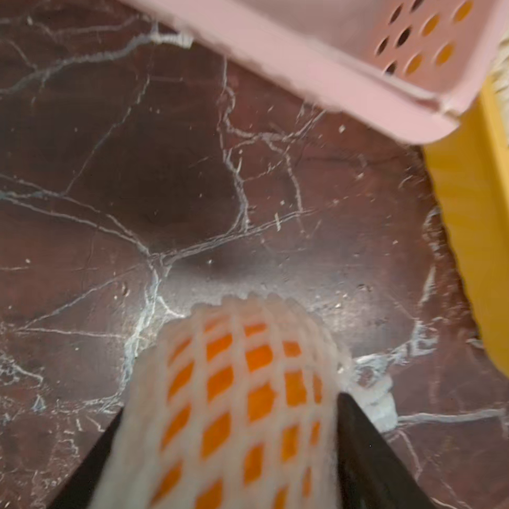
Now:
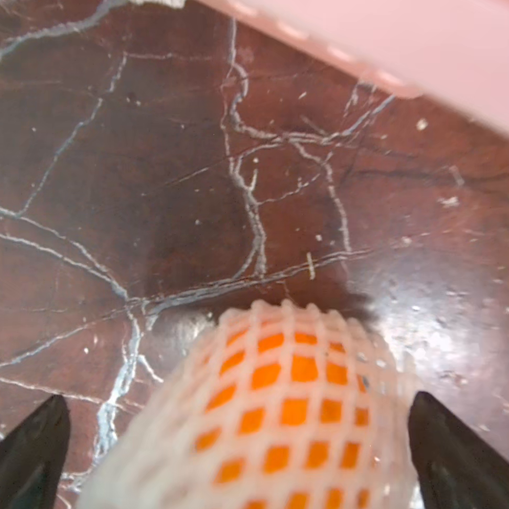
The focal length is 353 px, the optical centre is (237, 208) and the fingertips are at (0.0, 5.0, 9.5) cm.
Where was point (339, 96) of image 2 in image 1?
[293, 110]
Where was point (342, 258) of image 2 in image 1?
[297, 215]
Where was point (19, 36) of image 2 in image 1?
[65, 60]
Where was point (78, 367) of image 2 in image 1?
[109, 311]
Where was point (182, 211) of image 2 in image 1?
[190, 188]
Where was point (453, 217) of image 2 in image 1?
[361, 186]
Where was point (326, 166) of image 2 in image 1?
[286, 155]
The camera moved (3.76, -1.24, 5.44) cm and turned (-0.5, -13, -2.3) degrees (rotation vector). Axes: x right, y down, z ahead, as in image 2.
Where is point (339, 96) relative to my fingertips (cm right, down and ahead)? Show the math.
Match in image 1: (293, 110)
Lens distortion: small
With the camera's turn undone = (293, 110) rotated by (0.5, 13, 2.3) degrees = (384, 104)
Disparity in x = 384 - 339 = 45 px
Pixels from centre = 384 - 237 = 147 px
Depth = (focal length × move right - pixels from centre × move ahead) / disparity = (353 × 3.76 - 147 × 5.44) / 45 = (1327.28 - 799.68) / 45 = 527.6 / 45 = 11.7 cm
Right of the camera ≈ 3.4 cm
Down from the camera ≈ -3.5 cm
From the fingertips = (right, down, depth) - fingertips = (3.4, -3.5, 11.7) - (0.0, 5.0, 9.5) = (3.4, -8.5, 2.2) cm
If I closed now, would that point be between the fingertips? no
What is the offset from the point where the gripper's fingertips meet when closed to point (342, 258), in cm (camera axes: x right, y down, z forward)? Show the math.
Match in image 1: (297, 215)
Lens distortion: small
With the camera's turn undone = (297, 215) rotated by (0.5, 13, 2.3) degrees = (384, 217)
Disparity in x = 384 - 342 = 42 px
Pixels from centre = 384 - 237 = 147 px
Depth = (focal length × move right - pixels from centre × move ahead) / disparity = (353 × 3.76 - 147 × 5.44) / 42 = (1327.28 - 799.68) / 42 = 527.6 / 42 = 12.6 cm
Right of the camera = (x - centre x) × depth / focal length = (342 - 237) × 12.6 / 353 = 3.7 cm
Down from the camera = (y - centre y) × depth / focal length = (258 - 208) × 12.6 / 353 = 1.8 cm
From the fingertips = (right, down, depth) - fingertips = (3.7, 1.8, 12.6) - (0.0, 5.0, 9.5) = (3.7, -3.2, 3.1) cm
If I closed now, would that point be between the fingertips? no
